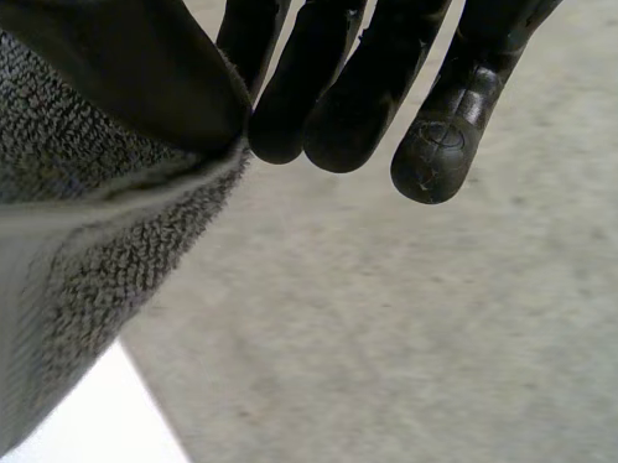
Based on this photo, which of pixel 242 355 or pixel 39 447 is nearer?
pixel 39 447

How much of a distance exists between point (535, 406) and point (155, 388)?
53.0 cm

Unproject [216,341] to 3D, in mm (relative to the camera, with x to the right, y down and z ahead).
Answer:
(-138, 161, 723)

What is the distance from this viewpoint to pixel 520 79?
0.681m

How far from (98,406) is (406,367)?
0.407 meters

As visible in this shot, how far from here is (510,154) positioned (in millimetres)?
680

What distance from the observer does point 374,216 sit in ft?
2.294

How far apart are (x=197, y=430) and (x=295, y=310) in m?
0.231

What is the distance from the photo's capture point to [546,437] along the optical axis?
2.186ft

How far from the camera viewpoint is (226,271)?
2.371 feet

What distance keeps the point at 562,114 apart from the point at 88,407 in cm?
72.1

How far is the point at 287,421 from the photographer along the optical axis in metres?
0.709

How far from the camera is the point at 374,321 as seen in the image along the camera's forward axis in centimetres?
69.7

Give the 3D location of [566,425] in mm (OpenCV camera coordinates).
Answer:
(331, 249, 663)

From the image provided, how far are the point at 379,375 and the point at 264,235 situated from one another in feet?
0.831

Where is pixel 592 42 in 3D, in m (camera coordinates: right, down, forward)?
(0.384, -0.256, 0.669)

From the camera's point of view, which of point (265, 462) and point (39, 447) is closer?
point (39, 447)

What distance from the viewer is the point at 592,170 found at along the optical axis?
0.666m

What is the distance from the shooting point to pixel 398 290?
694 mm

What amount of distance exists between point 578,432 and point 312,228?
43.3 centimetres
